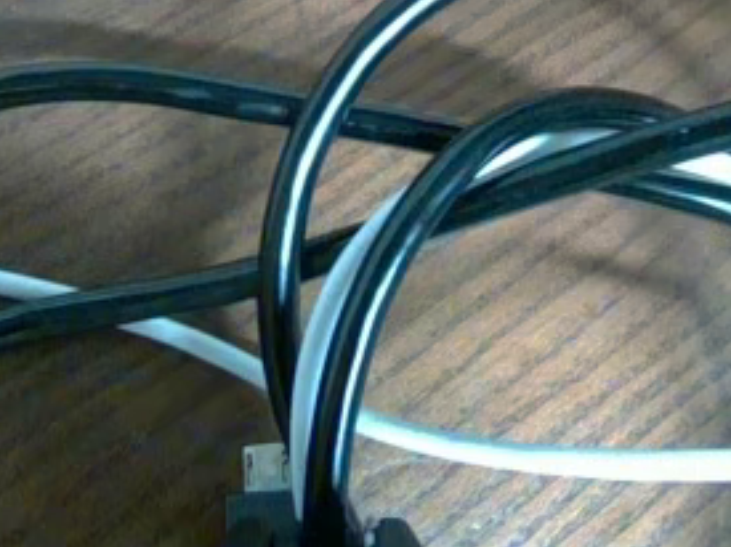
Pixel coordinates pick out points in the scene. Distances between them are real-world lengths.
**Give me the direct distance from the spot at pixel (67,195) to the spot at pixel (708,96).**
Looks like 0.104 m.

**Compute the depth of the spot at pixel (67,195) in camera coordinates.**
Estimated at 0.109 m.

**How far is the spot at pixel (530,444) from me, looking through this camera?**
About 0.116 m.

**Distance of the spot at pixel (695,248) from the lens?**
Looks like 0.139 m.

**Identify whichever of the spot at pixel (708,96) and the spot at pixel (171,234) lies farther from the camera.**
That's the spot at pixel (708,96).

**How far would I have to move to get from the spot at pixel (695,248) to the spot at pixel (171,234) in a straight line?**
Looks like 0.082 m.

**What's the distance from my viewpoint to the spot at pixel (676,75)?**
Maybe 0.145 m.

